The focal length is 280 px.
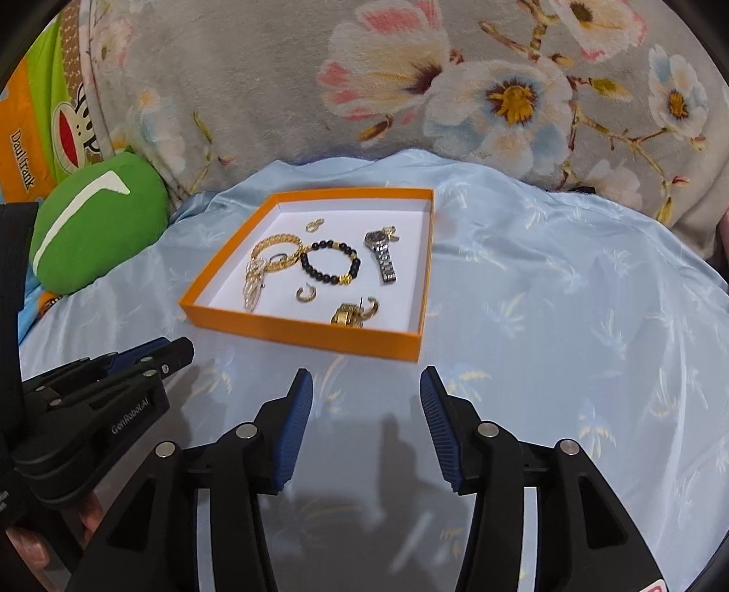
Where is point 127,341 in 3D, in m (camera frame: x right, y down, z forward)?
(-0.246, 0.044, 0.218)

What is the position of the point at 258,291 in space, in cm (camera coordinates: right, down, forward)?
(-9.8, -0.5, 25.2)

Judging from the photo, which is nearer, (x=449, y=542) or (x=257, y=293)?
(x=449, y=542)

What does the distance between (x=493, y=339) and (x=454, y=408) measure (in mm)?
129

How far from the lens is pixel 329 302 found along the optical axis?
9.39 inches

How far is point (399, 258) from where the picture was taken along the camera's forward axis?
10.60 inches

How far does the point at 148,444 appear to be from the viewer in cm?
13.7

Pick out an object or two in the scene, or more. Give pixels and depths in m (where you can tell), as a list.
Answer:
- gold ring [306, 294]
- gold chain bracelet [277, 250]
- silver watch [383, 257]: 0.261 m
- green plush cushion [98, 218]
- orange box lid [300, 333]: 0.195 m
- black bead bracelet [330, 268]

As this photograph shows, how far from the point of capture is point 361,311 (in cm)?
21.6

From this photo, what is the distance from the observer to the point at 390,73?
0.28 metres

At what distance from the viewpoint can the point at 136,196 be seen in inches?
15.22

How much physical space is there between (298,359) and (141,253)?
1.191ft

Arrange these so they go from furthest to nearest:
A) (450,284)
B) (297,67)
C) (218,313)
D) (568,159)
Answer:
(568,159) → (297,67) → (450,284) → (218,313)

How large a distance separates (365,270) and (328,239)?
0.07 m

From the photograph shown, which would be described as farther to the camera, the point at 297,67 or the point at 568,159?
the point at 568,159

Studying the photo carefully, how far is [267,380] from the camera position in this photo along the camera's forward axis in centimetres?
18.4

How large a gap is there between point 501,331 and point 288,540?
0.20 meters

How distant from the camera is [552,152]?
31.5 centimetres
